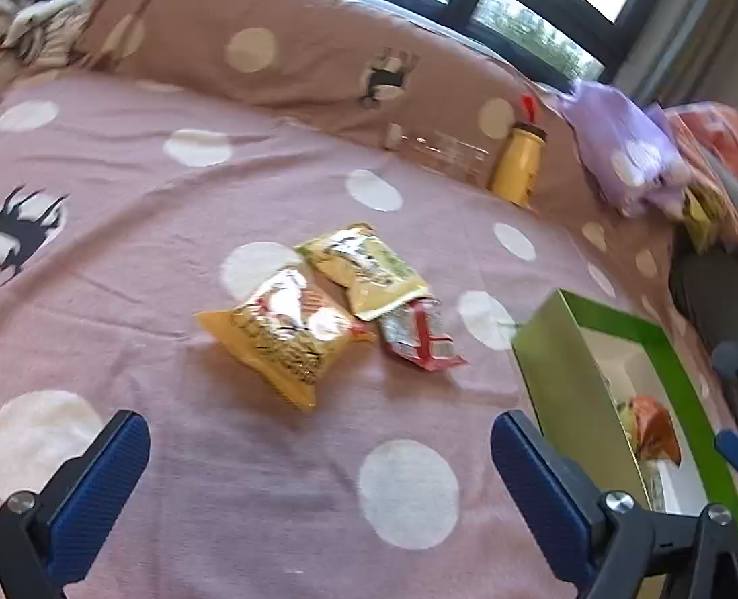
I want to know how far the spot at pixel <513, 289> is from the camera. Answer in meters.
0.428 m from the camera.
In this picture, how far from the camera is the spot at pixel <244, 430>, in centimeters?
It's 20.7 cm away.
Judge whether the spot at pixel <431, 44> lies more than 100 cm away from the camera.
no
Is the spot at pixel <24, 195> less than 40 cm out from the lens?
yes
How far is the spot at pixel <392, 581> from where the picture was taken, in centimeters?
Somewhere near 17.7 cm.
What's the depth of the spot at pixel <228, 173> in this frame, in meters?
Roughly 0.353 m from the viewpoint.
